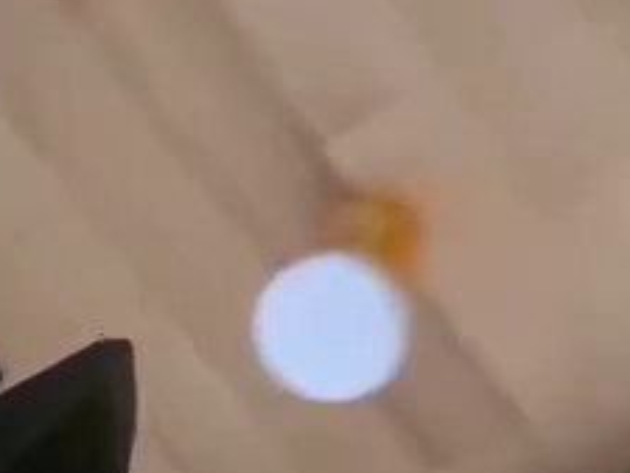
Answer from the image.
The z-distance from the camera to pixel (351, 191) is 12.4 in.
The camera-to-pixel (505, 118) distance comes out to 11.5 in.
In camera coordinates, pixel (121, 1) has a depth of 12.1 in.
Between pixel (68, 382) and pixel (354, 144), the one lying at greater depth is pixel (354, 144).
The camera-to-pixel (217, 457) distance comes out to 14.6 in.
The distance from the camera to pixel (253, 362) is 13.8 in.
